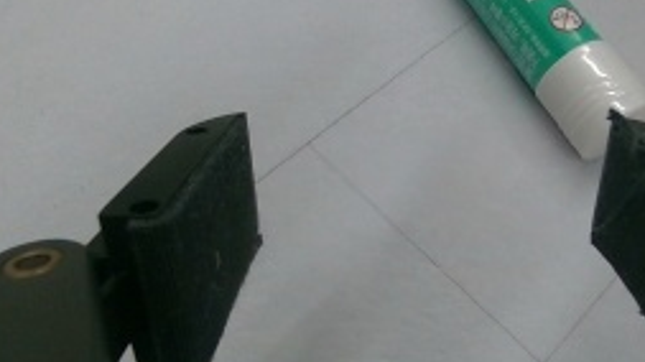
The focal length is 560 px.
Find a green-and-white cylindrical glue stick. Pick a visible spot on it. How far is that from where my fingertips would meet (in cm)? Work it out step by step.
Where the fingertips would meet: at (414, 182), depth ≈ 10.8 cm
Green-and-white cylindrical glue stick: at (582, 82), depth ≈ 15.9 cm
Ahead = object depth - fingertip depth = 15.9 - 10.8 = 5.1 cm
Right of the fingertips ≈ 5.1 cm
Down from the fingertips ≈ -3.1 cm
Total distance = √(ahead² + right² + down²) = √(5.1² + 5.1² + (-3.1)²) = 7.9 cm
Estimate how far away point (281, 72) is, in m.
0.181
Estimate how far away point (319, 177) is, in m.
0.165
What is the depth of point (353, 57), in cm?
18.6
